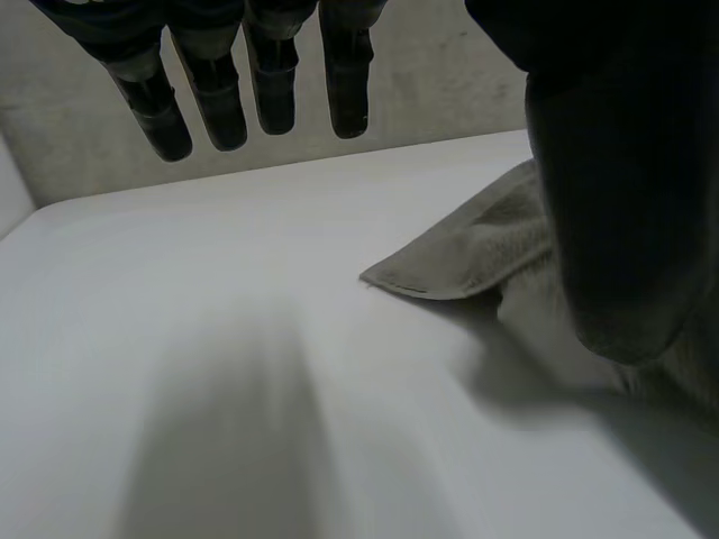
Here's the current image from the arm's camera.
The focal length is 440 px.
Q1. Can you tell how far the spot at [98, 348] is from the camera in centimeters?
A1. That's 34.1 cm.

Q2. The spot at [303, 47] — depth in centimeters?
A2. The spot at [303, 47] sits about 66.7 cm away.

Q3. Farther one, the spot at [63, 192] or the spot at [60, 472]?
A3. It's the spot at [63, 192].

Q4. What is the distance between the camera and the spot at [352, 432] in centimeters?
A4. It's roughly 25.2 cm from the lens.

